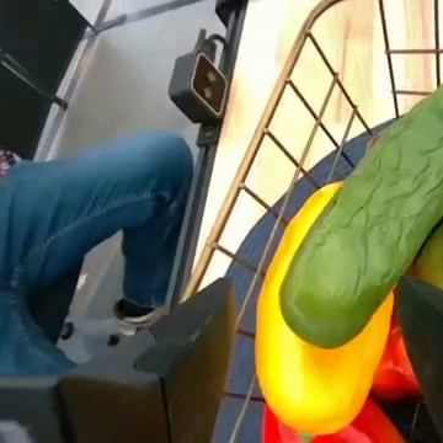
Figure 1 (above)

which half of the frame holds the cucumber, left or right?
right
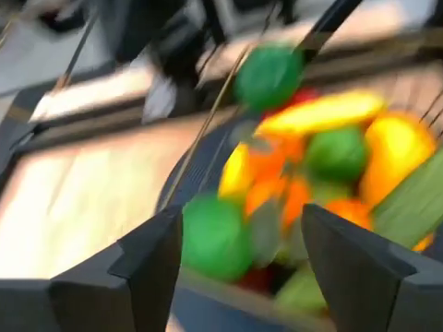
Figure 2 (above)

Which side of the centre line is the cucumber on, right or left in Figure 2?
right
